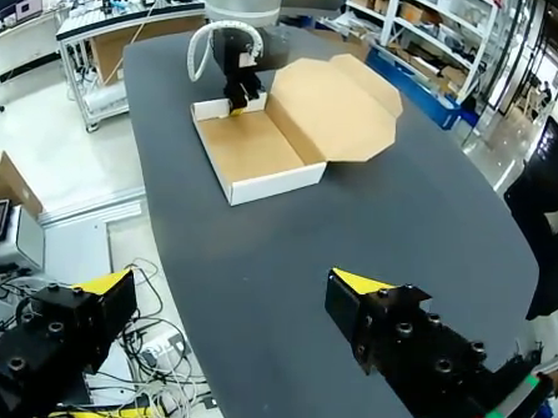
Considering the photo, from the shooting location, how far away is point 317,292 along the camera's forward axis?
29.2 cm

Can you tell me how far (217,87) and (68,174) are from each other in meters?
1.258

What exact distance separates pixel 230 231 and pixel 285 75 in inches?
12.62

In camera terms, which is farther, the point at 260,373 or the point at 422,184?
the point at 422,184

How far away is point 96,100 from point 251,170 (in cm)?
152.7

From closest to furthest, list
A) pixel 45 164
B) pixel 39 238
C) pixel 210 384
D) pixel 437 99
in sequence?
pixel 210 384
pixel 39 238
pixel 45 164
pixel 437 99

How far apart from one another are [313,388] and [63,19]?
3.026 metres

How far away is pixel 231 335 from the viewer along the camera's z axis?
0.248 meters

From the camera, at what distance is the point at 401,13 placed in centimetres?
213.0

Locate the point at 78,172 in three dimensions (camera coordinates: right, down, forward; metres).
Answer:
(-1.132, -0.186, 1.167)

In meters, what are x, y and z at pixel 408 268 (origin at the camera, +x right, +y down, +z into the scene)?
(0.184, 0.086, 0.331)

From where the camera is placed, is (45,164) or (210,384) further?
(45,164)

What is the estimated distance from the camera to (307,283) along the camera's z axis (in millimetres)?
297

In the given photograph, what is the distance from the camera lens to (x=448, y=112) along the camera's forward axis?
1.896m

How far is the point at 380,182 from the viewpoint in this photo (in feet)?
1.366

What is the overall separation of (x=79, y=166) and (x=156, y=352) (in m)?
1.137

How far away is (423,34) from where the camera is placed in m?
1.984

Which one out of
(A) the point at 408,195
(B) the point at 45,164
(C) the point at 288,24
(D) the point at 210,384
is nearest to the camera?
(D) the point at 210,384

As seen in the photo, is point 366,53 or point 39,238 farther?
point 366,53

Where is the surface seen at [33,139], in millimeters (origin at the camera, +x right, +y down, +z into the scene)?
(-1761, -473, 1230)

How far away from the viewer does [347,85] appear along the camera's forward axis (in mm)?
415

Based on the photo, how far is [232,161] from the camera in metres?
0.384

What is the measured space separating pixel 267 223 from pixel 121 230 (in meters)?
1.005
